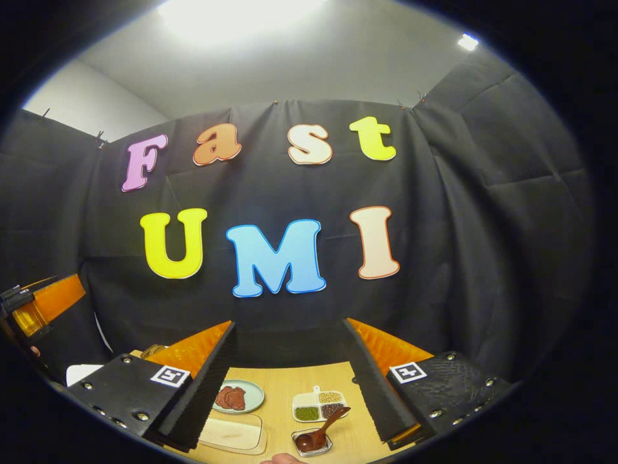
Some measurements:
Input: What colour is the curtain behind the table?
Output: The curtain is black.
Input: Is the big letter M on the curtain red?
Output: No, the M is blue.
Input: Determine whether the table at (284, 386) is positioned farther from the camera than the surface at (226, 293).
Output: No.
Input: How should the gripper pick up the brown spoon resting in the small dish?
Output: Grip it gently by its raised handle and lift slowly so that nothing drips or spills.
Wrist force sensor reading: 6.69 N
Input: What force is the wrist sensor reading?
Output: 6.69 N
